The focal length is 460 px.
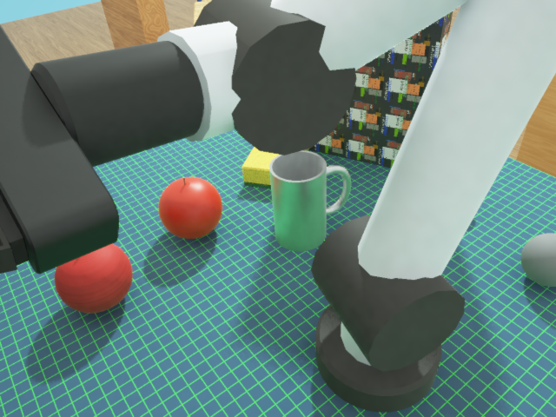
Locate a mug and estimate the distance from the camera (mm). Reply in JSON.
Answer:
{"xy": [303, 198], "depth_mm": 512}

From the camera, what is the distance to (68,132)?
0.711 feet

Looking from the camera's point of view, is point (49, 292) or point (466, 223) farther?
point (49, 292)

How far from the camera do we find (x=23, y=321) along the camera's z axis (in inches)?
19.88

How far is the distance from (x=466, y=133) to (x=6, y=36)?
26.3cm

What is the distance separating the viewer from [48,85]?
0.716 ft

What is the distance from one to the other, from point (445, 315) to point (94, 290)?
334 millimetres

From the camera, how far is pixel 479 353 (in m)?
0.441

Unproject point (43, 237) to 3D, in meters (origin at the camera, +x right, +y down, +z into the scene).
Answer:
(-0.096, 0.012, 0.187)

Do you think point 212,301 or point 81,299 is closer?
point 81,299

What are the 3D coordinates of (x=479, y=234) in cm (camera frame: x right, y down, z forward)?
(25.0, 3.3, 56.6)

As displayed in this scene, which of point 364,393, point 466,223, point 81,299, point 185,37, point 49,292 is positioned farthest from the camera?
point 49,292

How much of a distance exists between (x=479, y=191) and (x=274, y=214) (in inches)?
11.26

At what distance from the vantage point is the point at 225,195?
661mm

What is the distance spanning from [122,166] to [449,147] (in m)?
0.577

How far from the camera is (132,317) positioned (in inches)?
19.67

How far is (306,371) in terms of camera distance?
1.433 feet

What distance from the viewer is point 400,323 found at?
1.082ft
